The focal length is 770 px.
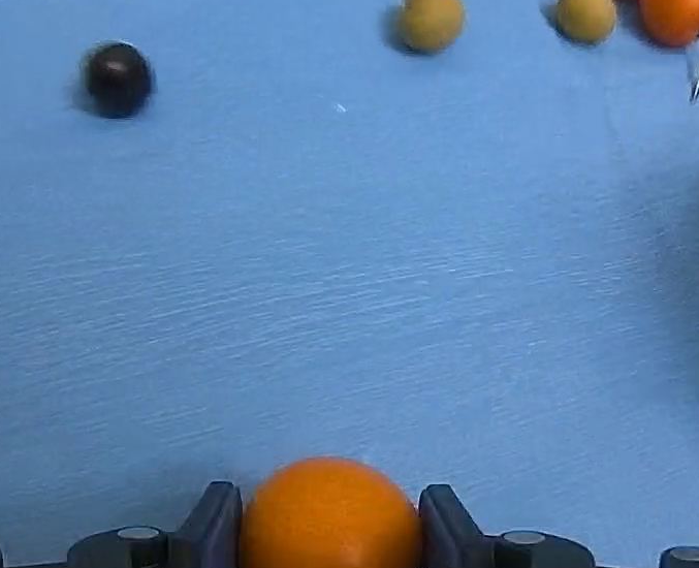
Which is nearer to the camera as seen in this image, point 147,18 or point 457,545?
point 457,545

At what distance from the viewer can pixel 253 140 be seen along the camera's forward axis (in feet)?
0.865

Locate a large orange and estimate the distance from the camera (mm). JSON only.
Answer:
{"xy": [330, 549], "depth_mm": 120}

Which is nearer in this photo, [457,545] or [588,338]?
[457,545]

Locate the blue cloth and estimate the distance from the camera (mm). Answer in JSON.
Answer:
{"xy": [252, 266], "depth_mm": 239}

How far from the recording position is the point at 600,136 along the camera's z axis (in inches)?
11.20

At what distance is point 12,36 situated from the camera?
278 millimetres

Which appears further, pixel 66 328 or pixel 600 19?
pixel 600 19

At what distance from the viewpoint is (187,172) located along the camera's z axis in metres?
0.254

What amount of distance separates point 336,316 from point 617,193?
0.119 metres

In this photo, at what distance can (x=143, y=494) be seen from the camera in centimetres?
20.0

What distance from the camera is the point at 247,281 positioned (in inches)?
9.30

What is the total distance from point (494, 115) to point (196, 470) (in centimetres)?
16.9

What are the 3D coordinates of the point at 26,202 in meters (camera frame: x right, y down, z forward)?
(-0.108, -0.028, 0.242)

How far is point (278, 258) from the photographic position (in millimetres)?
241

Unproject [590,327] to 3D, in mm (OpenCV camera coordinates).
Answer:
(78, 14, 241)

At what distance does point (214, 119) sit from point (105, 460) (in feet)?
0.415

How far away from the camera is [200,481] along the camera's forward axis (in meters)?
0.203

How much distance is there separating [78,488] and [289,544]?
0.101 m
